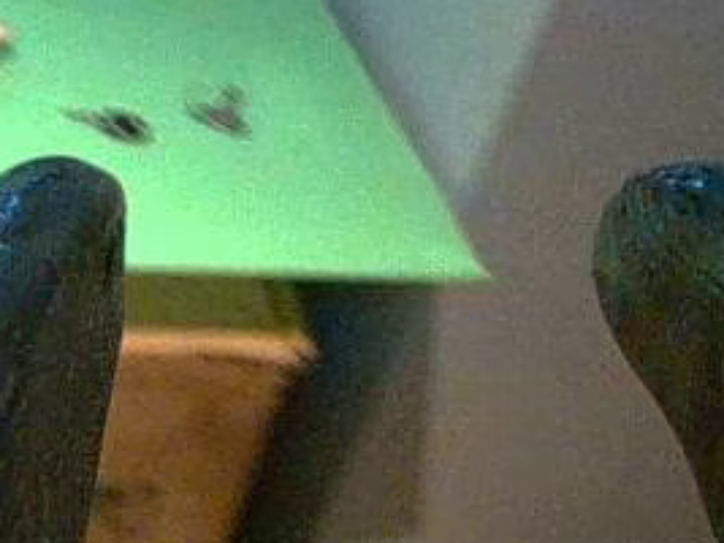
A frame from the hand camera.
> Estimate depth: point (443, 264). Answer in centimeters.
about 52.4 centimeters
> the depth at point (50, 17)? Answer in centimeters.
about 58.8 centimeters
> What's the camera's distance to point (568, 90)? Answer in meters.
about 0.530 meters
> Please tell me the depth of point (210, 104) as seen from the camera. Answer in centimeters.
about 57.3 centimeters
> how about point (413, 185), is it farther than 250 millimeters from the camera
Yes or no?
yes
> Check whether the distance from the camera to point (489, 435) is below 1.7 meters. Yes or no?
yes
